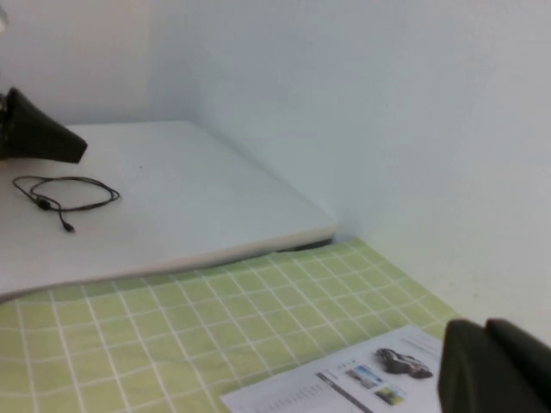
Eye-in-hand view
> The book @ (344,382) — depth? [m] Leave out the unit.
0.567
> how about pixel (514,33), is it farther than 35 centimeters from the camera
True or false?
True.
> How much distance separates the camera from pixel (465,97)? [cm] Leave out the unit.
71.0
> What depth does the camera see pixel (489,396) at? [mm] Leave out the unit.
86
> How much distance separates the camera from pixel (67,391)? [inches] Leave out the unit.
21.0
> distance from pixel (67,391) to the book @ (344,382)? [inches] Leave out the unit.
11.3
